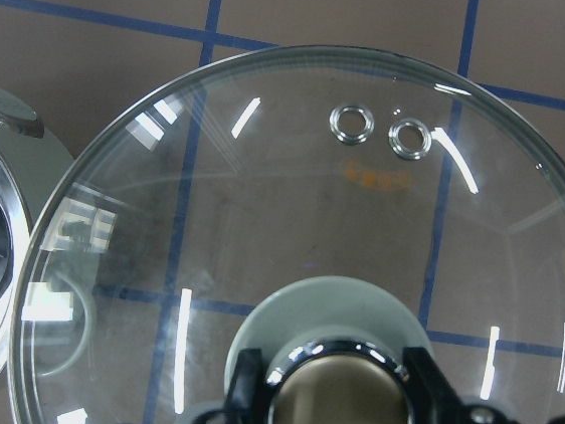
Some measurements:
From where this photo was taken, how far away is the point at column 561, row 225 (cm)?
Close to 18.8cm.
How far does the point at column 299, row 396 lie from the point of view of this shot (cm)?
Around 12.6cm.
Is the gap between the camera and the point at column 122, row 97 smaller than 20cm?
no
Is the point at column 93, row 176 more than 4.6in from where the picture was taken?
yes
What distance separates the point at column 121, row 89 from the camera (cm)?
The depth is 41.2cm.
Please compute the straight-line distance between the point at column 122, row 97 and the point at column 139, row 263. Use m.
About 0.245m, straight-line.
